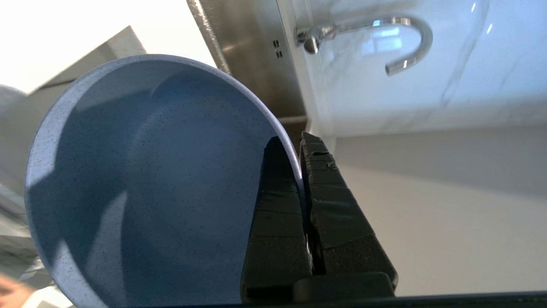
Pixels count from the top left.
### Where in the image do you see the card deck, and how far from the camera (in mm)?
No card deck in view, so I can't say.

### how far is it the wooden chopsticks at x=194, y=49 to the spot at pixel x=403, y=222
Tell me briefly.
I can't spot any wooden chopsticks.

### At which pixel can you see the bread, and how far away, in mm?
I can't spot any bread.

